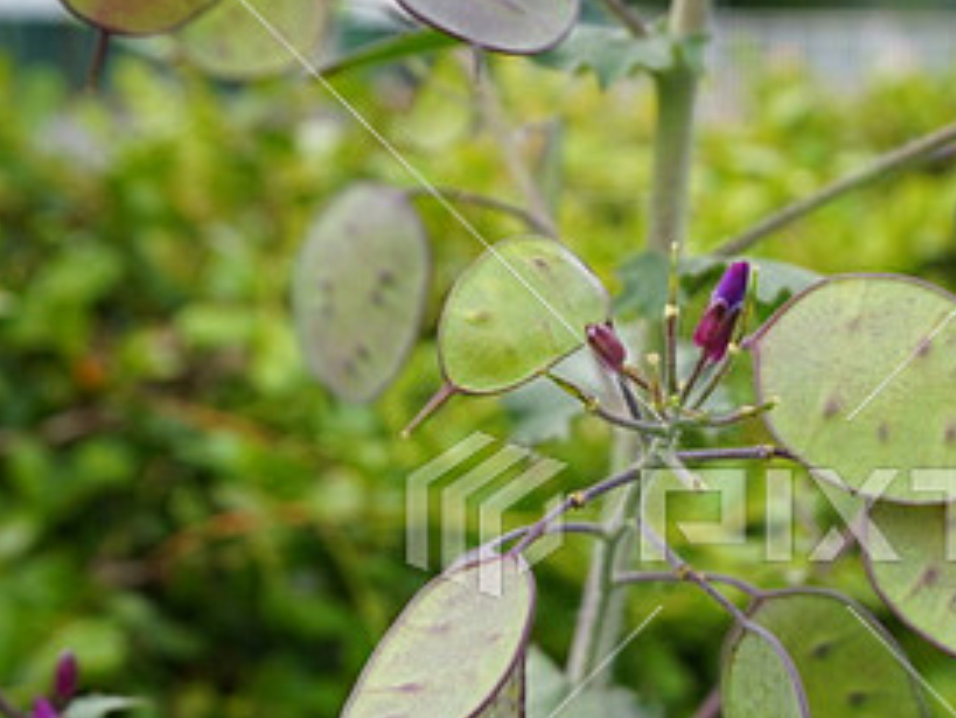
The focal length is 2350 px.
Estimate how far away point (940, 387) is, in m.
0.33
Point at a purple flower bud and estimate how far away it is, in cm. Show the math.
Pixel: (723, 313)
Opposite edges: (705, 359), (740, 264)
Size in pixels = √((740 − 705)² + (359 − 264)²) = 101 px
Real size ≈ 1.5 cm
Distance from the camera = focal length × real size / size in pixels = 2350 × 1.5 / 101 = 34.9 cm
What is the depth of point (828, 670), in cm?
36.7
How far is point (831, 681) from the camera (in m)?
0.37
